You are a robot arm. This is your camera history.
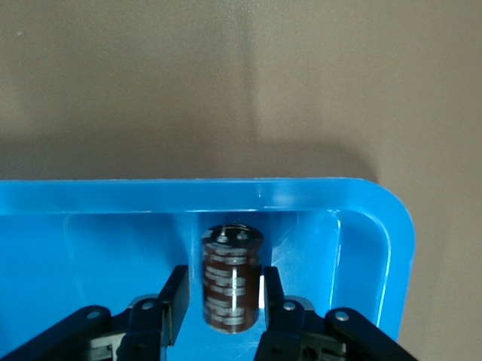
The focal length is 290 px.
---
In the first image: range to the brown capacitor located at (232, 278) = 0.133 meters
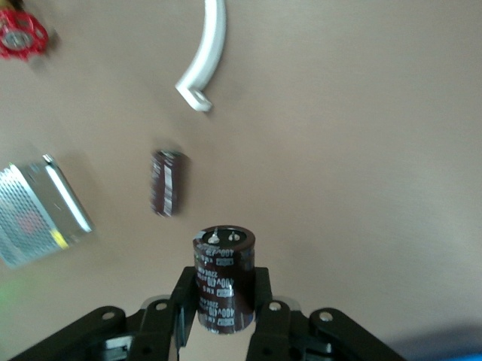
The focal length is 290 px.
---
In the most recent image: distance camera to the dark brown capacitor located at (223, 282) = 0.130 meters
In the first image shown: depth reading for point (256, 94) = 0.141 meters
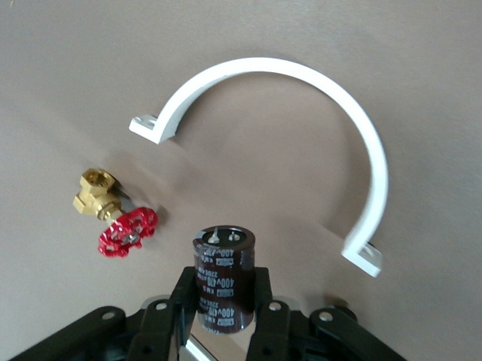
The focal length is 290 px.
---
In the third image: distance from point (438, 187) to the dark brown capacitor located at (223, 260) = 0.147 meters
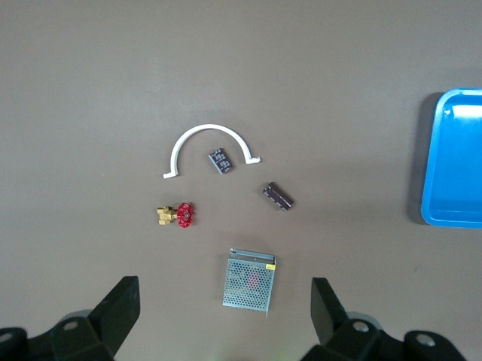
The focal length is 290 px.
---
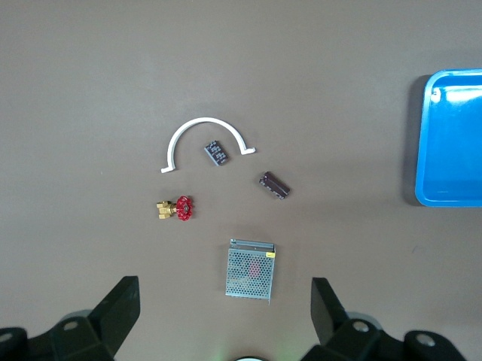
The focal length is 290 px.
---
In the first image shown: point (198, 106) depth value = 0.141 meters
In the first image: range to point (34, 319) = 0.165 meters
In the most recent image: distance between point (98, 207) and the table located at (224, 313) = 0.380 meters
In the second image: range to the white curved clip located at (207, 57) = 0.240 meters
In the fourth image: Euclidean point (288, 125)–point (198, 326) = 0.500 meters
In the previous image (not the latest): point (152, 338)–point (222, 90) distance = 0.597 meters
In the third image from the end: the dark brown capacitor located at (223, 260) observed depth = 0.130 meters
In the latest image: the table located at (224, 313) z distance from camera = 0.686 meters
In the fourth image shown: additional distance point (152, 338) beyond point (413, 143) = 0.113 meters
